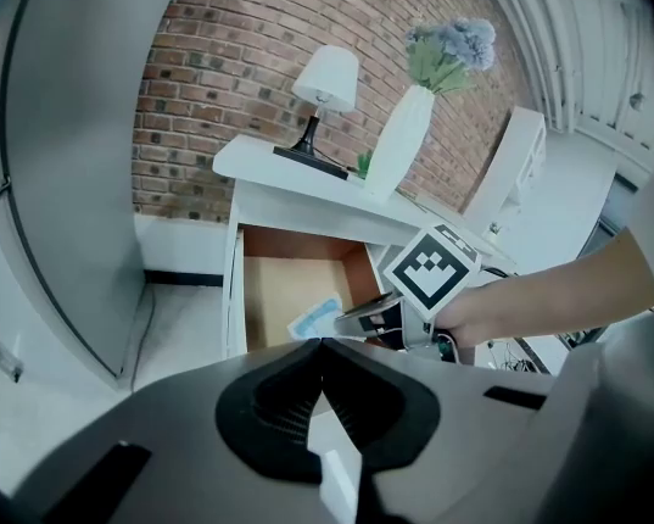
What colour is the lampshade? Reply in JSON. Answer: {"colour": "white"}
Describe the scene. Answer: A white cabinet with an open drawer stands against a brick wall, with a lamp and a vase of flowers on top. A person's arm reaches in from the right, holding a device with a black-and-white square marker. Dark gripper parts fill the bottom of the view.
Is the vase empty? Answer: No, it has flowers in it.
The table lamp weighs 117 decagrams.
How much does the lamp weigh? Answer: The lamp weighs 117 decagrams.
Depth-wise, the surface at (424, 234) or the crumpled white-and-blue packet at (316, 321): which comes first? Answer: surface at (424, 234)
